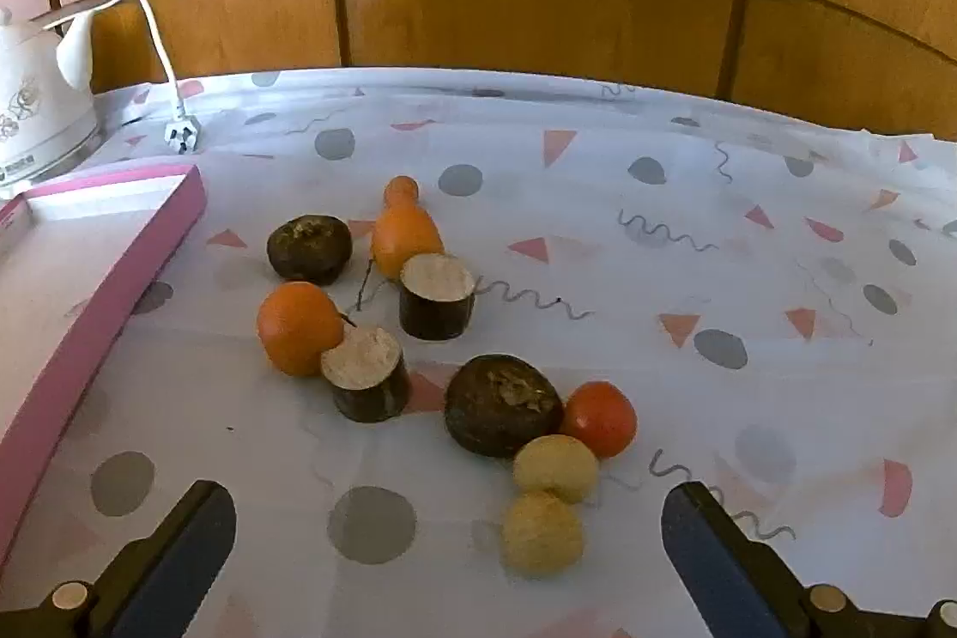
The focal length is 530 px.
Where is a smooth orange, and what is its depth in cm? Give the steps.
Pixel: (298, 319)
Edge pixels: (272, 362), (324, 292)
Size in pixels = √((324 − 272)² + (362 − 292)²) = 87 px
True size ≈ 3.7 cm
Distance = focal length × true size / size in pixels = 530 × 3.7 / 87 = 22.5 cm
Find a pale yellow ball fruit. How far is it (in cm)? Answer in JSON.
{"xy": [542, 532], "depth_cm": 15.2}
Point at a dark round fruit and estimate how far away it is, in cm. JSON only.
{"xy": [312, 250], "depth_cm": 26.4}
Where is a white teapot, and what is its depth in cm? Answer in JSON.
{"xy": [21, 110], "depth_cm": 35.0}
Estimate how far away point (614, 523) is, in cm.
17.4
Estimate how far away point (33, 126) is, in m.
0.366
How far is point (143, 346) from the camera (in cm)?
23.4
